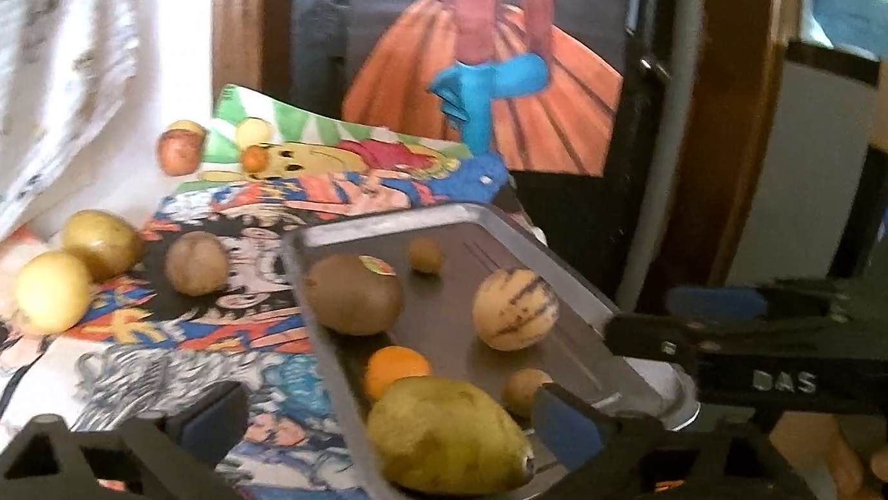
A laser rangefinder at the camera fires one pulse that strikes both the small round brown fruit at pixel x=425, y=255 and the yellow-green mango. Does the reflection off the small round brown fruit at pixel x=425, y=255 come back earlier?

no

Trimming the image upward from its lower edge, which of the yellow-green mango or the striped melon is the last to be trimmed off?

the striped melon

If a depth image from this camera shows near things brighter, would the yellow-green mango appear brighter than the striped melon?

yes

